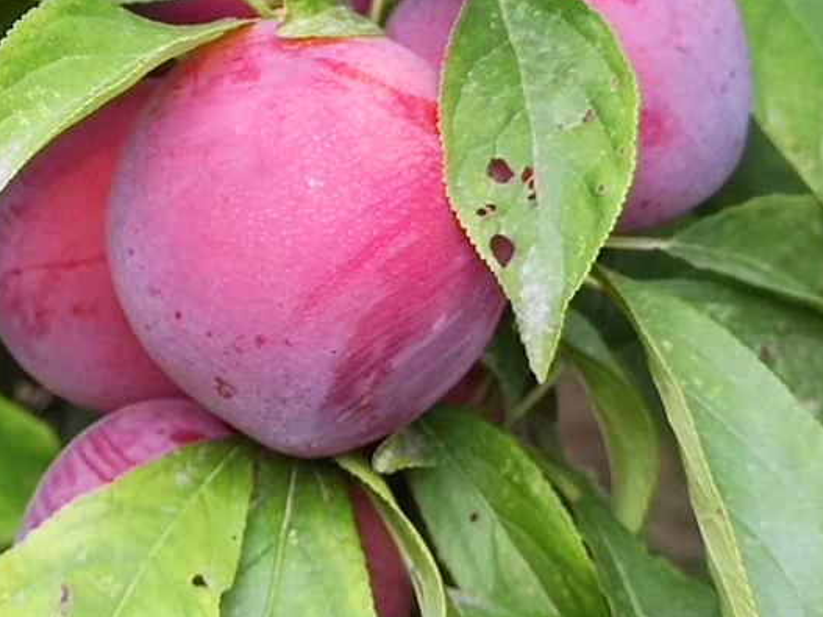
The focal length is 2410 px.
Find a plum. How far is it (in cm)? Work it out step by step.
Pixel: (297, 239)
Endpoints: (231, 33), (366, 442)
Size in the image = sqrt((366 - 231)**2 + (442 - 33)**2) = 431 px
Actual size ~ 5.6 cm
Depth = focal length * actual size / size in the image = 2410 * 5.6 / 431 = 31.3 cm
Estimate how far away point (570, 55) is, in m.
0.322
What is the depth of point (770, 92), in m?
0.390
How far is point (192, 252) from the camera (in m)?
0.311
